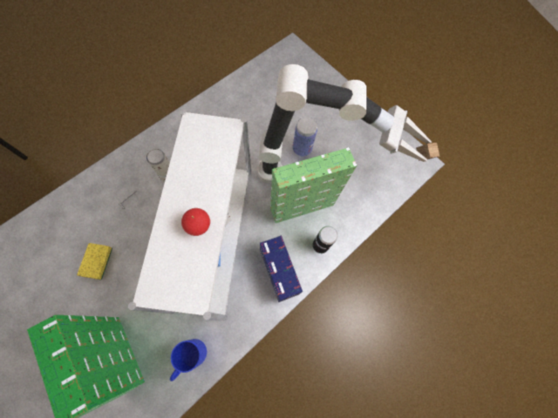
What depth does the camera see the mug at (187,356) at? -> ~89.0cm
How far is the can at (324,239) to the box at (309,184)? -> ~17.4cm
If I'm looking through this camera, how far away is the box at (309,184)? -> ~80.3cm
